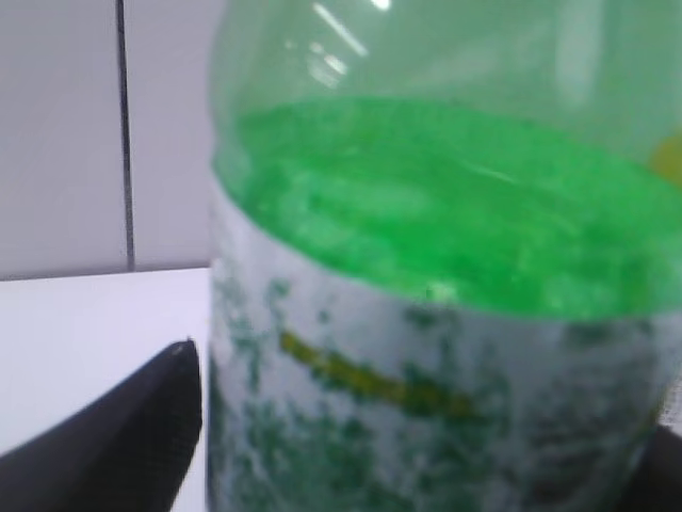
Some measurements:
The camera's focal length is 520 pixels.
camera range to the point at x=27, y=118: 228 millimetres
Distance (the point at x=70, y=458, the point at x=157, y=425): 23 millimetres
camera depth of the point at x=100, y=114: 237 millimetres
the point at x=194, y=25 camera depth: 231 millimetres
